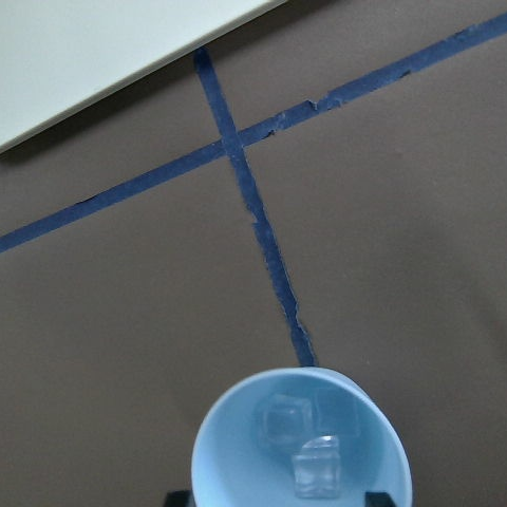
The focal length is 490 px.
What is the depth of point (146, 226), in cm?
28.5
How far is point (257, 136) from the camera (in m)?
0.271
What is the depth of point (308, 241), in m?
0.259
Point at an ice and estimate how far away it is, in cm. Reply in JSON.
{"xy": [315, 470], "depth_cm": 23.3}
